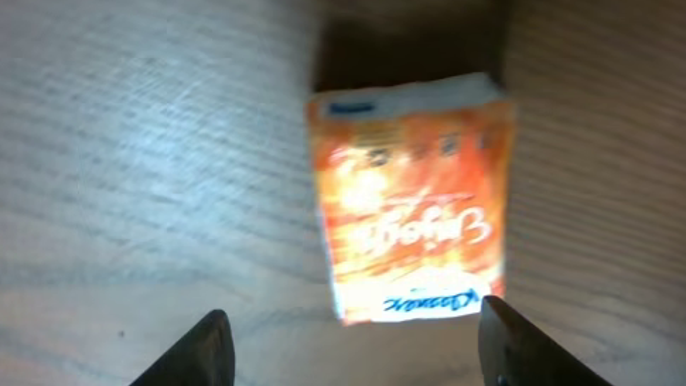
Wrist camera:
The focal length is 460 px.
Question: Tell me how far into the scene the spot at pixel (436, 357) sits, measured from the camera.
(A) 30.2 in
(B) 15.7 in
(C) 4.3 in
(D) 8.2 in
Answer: (D)

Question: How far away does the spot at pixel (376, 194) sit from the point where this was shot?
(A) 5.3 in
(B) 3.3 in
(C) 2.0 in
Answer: (A)

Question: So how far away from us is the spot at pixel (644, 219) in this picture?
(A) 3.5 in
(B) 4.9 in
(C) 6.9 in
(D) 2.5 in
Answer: (C)

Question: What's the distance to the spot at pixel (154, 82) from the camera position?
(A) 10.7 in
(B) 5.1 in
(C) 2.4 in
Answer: (B)

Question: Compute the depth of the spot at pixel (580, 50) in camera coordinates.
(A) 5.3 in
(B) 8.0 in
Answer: (A)

